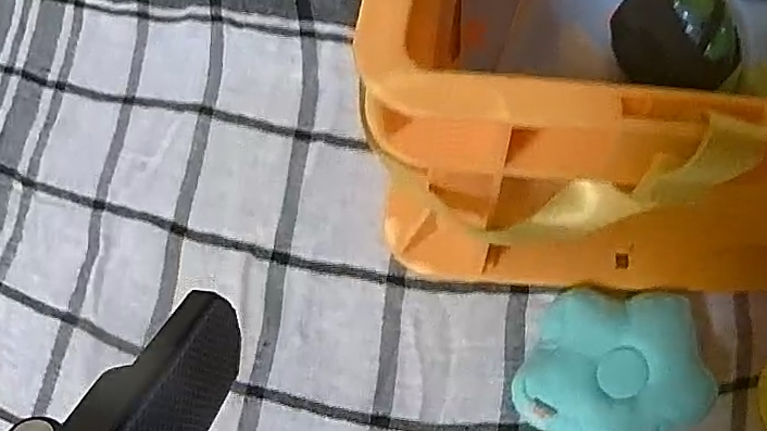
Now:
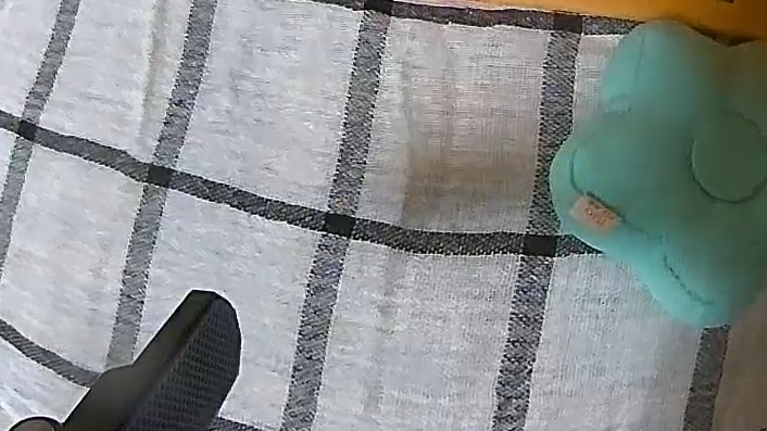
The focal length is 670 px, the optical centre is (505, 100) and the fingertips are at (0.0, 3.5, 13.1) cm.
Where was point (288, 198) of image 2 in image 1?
[346, 405]
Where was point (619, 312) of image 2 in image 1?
out of view
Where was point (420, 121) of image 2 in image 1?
[428, 356]
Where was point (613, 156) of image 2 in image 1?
[549, 375]
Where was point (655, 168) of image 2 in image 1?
[576, 381]
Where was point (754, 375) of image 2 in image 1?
out of view
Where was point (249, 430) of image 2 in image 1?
out of view
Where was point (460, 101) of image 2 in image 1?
[453, 343]
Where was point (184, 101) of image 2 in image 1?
[268, 343]
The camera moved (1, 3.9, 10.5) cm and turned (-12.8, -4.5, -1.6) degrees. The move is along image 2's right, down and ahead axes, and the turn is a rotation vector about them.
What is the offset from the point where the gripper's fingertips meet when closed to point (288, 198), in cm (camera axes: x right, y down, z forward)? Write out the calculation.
In image 1: (346, 405)
Lens distortion: too large to triangulate
Depth ≈ 17.3 cm
Right of the camera ≈ -5.9 cm
Down from the camera ≈ 2.6 cm
Offset = (right, down, depth) - fingertips = (-5.9, 2.6, 17.3) - (0.0, 3.5, 13.1) = (-5.9, -0.9, 4.2) cm
Between the fingers? no
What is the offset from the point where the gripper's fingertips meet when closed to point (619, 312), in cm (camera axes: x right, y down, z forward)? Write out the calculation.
In image 1: out of view, so can't triangulate
Depth ≈ 17.1 cm
Right of the camera ≈ 3.1 cm
Down from the camera ≈ 5.7 cm
Offset = (right, down, depth) - fingertips = (3.1, 5.7, 17.1) - (0.0, 3.5, 13.1) = (3.1, 2.2, 4.0) cm
Between the fingers? no
